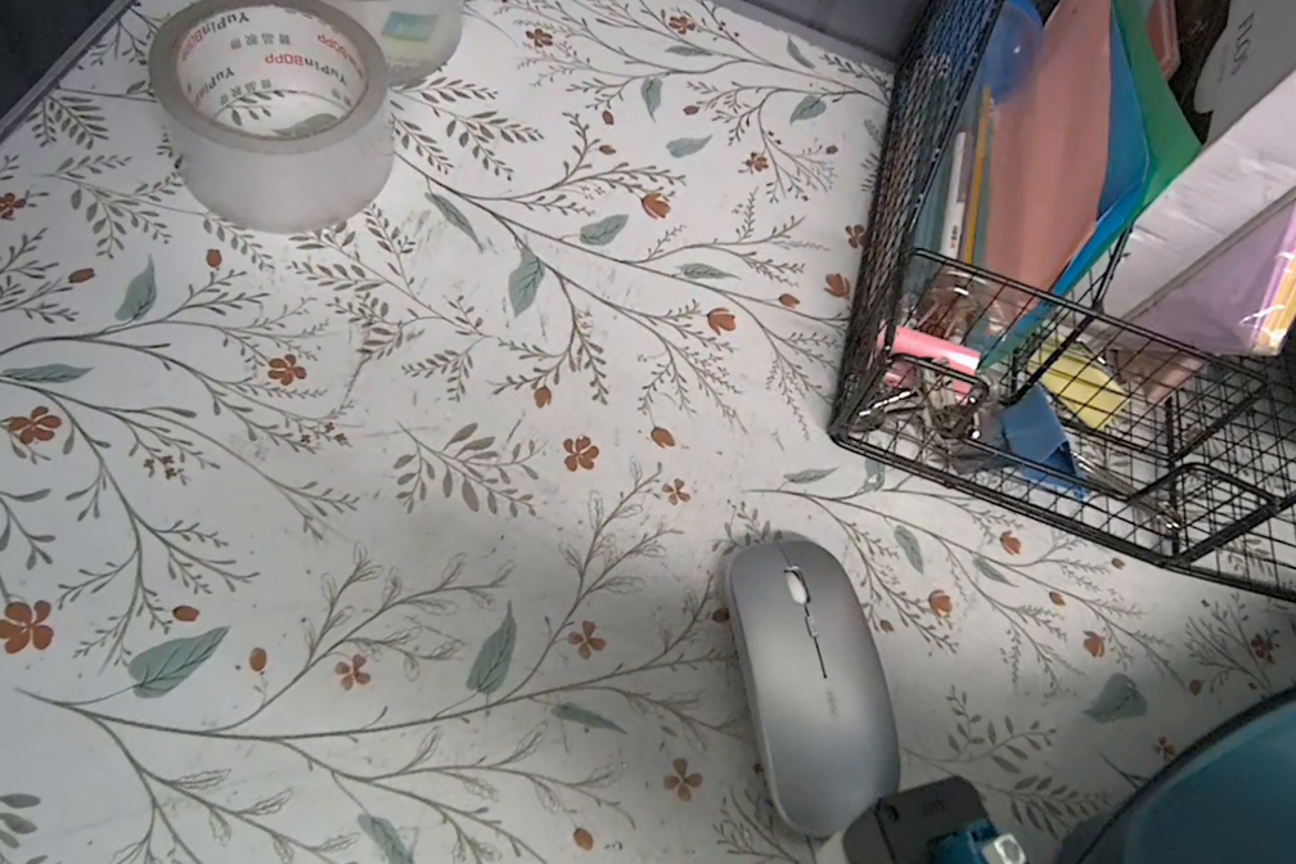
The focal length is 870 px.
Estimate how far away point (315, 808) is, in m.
0.295
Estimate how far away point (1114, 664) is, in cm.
40.0
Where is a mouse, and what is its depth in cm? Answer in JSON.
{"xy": [818, 692], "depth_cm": 33.1}
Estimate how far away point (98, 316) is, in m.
0.357
